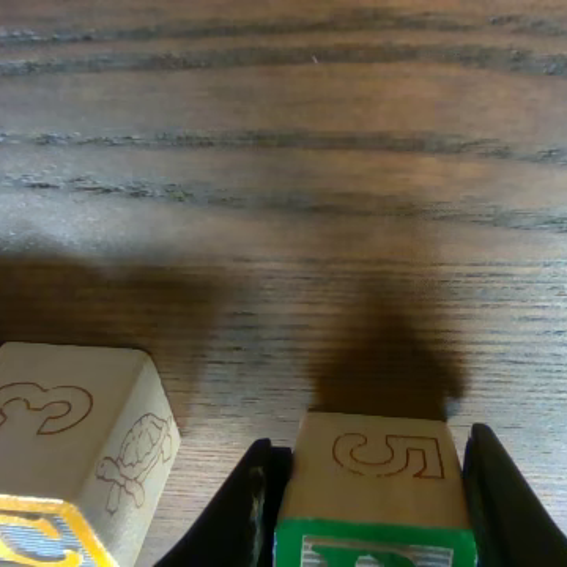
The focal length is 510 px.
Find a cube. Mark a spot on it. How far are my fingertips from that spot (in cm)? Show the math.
Where the fingertips would meet: at (354, 465), depth ≈ 9.5 cm
Cube: at (375, 506), depth ≈ 7.8 cm
Forward = object depth - fingertip depth = 7.8 - 9.5 = -1.7 cm
Right of the fingertips ≈ 0.3 cm
Down from the fingertips ≈ 0.0 cm
Straight-line distance = √(forward² + right² + down²) = √((-1.7)² + 0.3² + 0.0²) = 1.7 cm
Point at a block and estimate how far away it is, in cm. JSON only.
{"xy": [29, 482], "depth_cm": 7.4}
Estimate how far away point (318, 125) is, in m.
0.066
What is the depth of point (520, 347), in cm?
8.8
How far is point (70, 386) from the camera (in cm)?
8.7
